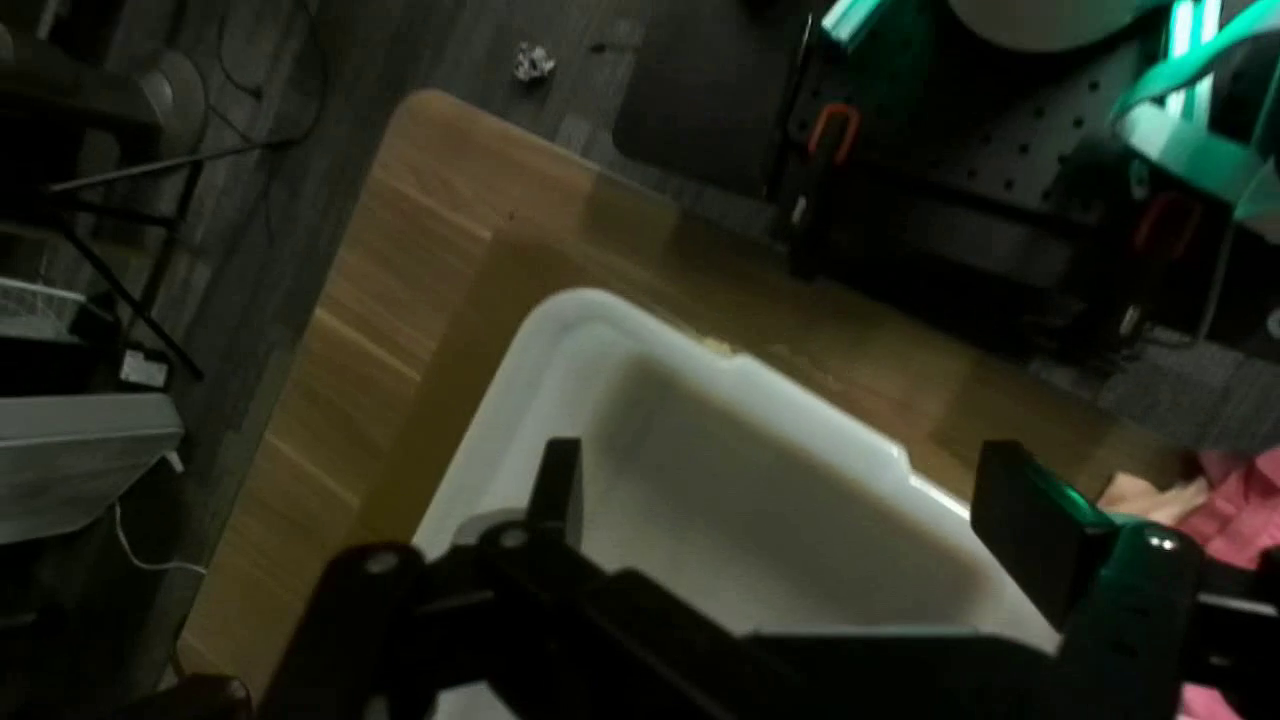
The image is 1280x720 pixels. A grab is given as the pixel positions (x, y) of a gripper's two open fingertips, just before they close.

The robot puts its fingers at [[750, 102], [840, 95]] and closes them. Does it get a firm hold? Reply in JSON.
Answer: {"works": false, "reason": "misses"}

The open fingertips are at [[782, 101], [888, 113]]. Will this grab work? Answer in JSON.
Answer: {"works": false, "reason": "slips"}

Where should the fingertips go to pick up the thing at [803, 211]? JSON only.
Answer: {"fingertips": [[769, 169], [879, 147]]}

